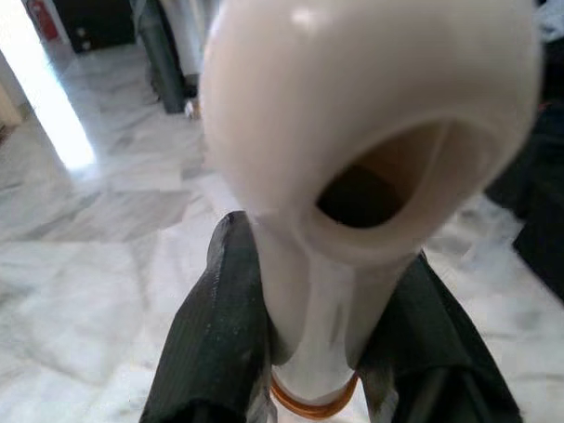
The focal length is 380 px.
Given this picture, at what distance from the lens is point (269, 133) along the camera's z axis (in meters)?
0.05

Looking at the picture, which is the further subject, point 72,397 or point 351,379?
point 72,397

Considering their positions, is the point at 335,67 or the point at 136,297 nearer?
the point at 335,67

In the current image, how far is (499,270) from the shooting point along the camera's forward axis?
101.2 centimetres

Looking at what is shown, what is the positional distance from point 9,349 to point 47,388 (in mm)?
193

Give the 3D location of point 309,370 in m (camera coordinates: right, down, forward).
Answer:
(0.005, 0.031, 0.073)

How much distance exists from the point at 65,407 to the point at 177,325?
1.02 meters

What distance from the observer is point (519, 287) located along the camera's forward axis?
0.96m

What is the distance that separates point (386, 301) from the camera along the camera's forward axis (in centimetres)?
6.2

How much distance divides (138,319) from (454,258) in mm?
891

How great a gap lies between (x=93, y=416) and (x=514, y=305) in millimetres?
1021

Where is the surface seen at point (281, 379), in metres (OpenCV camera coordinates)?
(0.000, 0.036, 0.082)

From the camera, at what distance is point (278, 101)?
47 mm

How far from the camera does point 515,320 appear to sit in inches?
35.43

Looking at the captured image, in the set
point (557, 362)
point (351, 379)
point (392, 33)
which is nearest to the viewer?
point (392, 33)

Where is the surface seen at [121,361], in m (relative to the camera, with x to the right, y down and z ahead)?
(-0.397, 0.369, 0.933)

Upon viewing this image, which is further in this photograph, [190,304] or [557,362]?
[557,362]

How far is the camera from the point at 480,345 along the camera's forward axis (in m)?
0.06

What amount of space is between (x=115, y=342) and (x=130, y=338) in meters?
0.04

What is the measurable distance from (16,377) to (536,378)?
1208mm

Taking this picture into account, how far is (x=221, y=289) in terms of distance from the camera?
65mm

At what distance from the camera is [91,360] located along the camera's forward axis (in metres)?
0.94

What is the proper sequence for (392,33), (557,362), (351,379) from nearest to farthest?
(392,33) → (351,379) → (557,362)
